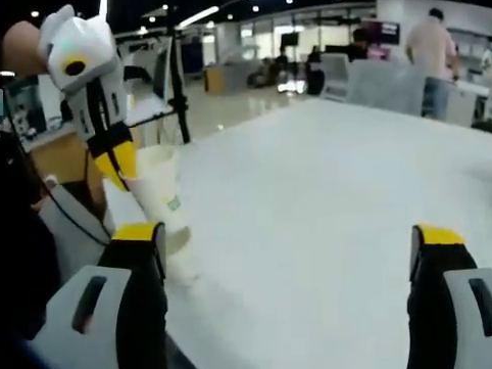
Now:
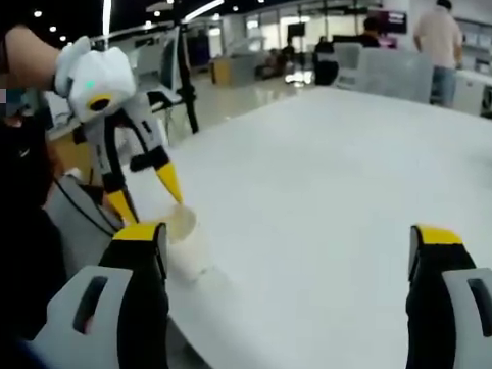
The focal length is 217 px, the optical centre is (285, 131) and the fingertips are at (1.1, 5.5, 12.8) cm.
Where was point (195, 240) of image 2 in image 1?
[187, 250]
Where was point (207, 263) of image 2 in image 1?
[199, 268]
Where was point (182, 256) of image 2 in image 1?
[174, 263]
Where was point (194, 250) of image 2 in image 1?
[185, 258]
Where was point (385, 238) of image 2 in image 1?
[374, 249]
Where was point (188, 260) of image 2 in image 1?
[181, 266]
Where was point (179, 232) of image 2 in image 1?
[171, 246]
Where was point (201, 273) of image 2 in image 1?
[195, 278]
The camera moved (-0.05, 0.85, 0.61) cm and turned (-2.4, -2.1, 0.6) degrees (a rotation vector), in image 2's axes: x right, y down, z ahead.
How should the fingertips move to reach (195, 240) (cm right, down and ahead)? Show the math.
Match in image 1: (187, 250)
Lens distortion: too large to triangulate
Depth by eye ~ 21.1 cm
Right of the camera ~ -10.4 cm
Down from the camera ~ 12.6 cm
From the fingertips = (right, down, depth) - fingertips = (-10.4, 12.6, 21.1) - (1.1, 5.5, 12.8) = (-11.5, 7.1, 8.3) cm
Between the fingers? no
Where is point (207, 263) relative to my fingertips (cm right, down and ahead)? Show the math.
Match in image 1: (199, 268)
Lens distortion: too large to triangulate
Depth by eye ~ 23.8 cm
Right of the camera ~ -10.4 cm
Down from the camera ~ 17.7 cm
From the fingertips = (right, down, depth) - fingertips = (-10.4, 17.7, 23.8) - (1.1, 5.5, 12.8) = (-11.5, 12.2, 11.0) cm
Between the fingers? no
